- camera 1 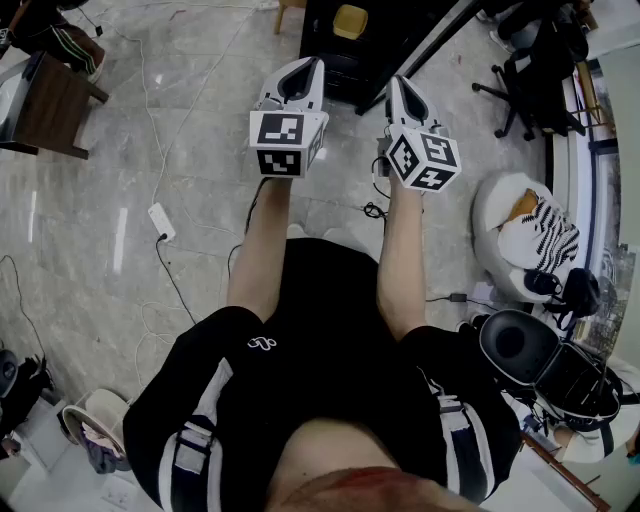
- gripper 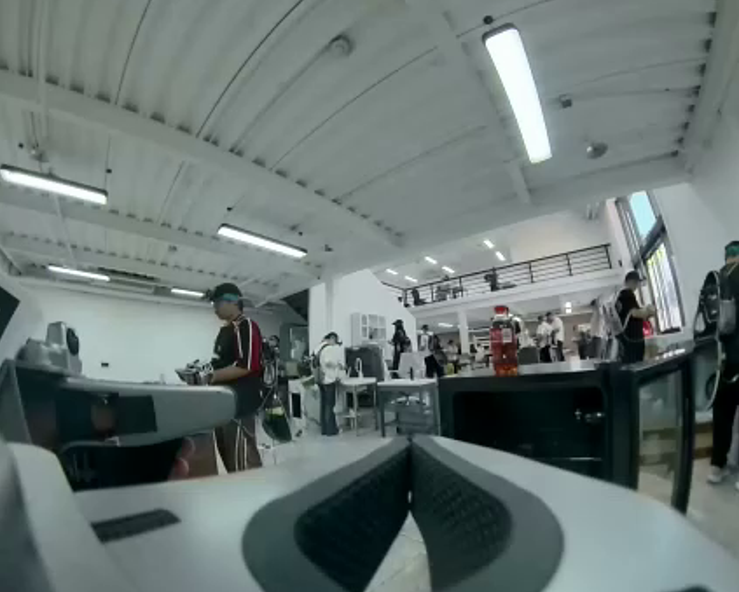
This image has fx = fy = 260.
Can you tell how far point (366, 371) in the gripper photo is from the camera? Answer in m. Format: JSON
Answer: {"value_m": 4.0}
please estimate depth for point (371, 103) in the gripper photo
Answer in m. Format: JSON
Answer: {"value_m": 1.6}
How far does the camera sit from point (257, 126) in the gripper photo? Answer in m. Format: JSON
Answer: {"value_m": 1.8}
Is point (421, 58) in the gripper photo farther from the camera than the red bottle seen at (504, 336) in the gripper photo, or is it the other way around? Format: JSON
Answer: {"value": "point (421, 58) in the gripper photo"}
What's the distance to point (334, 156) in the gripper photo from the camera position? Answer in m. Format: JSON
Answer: {"value_m": 2.1}
